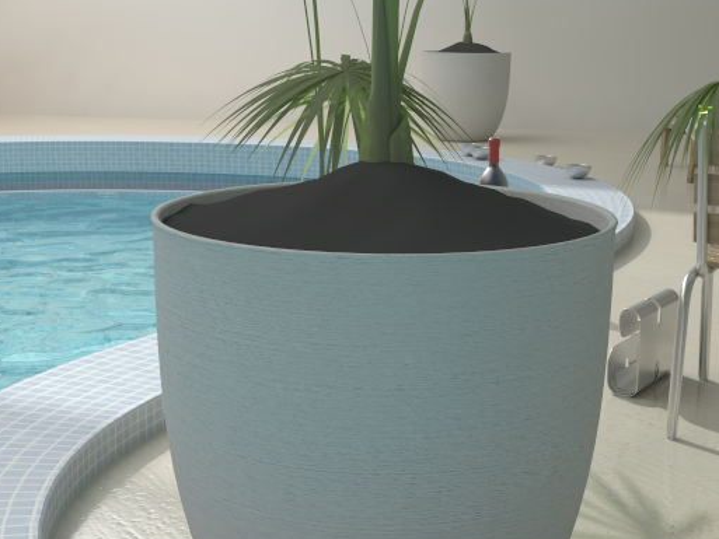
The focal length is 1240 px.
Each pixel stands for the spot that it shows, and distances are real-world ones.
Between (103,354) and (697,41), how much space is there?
7449 millimetres

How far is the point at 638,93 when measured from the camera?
9693 mm

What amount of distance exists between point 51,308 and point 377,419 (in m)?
3.70

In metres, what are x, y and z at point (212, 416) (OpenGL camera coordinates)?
(-0.19, -0.19, -1.61)

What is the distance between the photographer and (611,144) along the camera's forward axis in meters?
8.89

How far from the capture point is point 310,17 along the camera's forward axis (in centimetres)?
1020

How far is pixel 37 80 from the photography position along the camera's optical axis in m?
10.9

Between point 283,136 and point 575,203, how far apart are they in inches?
295

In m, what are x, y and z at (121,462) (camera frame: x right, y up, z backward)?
(-0.49, -0.40, -2.60)

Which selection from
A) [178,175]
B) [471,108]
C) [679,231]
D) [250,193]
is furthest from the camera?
[471,108]

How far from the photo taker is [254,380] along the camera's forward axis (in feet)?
5.08

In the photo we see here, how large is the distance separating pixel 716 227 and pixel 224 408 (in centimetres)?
154

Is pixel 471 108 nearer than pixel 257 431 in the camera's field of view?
No

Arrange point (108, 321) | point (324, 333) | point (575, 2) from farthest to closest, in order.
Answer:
point (575, 2) > point (108, 321) > point (324, 333)

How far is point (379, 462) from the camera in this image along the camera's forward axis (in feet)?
5.02

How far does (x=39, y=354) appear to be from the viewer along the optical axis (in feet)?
14.2

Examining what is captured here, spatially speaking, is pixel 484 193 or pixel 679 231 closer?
pixel 484 193

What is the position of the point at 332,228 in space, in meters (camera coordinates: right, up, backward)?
(-0.04, 0.05, -1.67)

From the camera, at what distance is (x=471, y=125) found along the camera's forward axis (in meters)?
8.90

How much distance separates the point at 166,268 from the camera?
5.42 feet

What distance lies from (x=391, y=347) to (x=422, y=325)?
0.05 metres

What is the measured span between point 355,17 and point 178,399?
8.73m

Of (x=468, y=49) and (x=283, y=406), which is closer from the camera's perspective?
(x=283, y=406)
